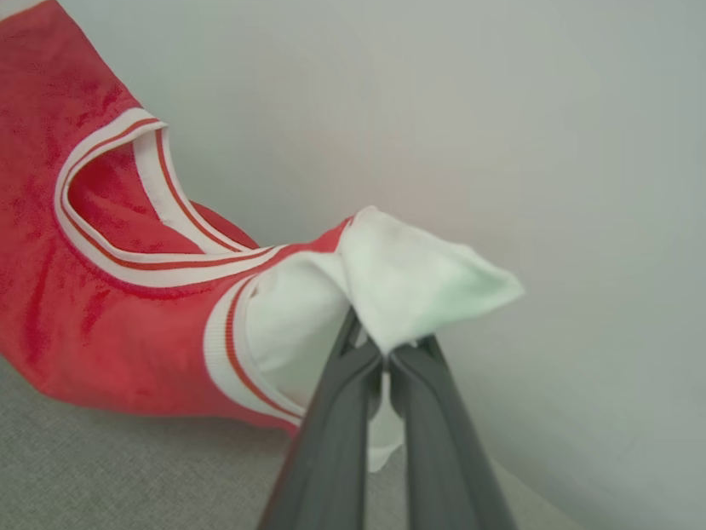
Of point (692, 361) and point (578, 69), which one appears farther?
point (692, 361)

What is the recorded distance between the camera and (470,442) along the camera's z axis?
0.202 feet

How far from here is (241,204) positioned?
486 mm

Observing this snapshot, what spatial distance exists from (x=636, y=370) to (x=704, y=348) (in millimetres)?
56

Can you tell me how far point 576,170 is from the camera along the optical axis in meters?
0.30

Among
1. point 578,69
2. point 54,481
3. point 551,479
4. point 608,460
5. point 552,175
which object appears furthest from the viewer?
point 551,479

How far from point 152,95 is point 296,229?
0.22 metres

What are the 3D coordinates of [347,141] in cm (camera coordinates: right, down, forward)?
(-0.4, -11.2, 37.8)

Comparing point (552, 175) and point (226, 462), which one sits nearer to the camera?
point (226, 462)

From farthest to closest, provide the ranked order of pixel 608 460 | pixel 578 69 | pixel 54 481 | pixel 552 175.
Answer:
1. pixel 608 460
2. pixel 552 175
3. pixel 578 69
4. pixel 54 481

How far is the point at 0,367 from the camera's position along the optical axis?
0.771 feet

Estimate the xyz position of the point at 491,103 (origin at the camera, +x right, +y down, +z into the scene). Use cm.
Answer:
(10.4, -12.1, 30.3)

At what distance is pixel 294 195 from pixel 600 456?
427 mm

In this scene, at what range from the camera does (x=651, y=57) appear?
0.797 ft

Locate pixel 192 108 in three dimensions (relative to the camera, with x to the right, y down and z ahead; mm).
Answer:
(-170, -166, 449)

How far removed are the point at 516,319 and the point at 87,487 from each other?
342 millimetres

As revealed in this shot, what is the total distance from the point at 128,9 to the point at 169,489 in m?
0.45

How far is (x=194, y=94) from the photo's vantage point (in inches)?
17.24

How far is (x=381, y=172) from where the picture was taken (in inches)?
14.87

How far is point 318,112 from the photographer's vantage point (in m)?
0.38

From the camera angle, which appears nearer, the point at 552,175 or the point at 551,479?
the point at 552,175

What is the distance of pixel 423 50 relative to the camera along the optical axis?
30.9 centimetres

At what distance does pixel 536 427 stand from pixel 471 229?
0.24 meters
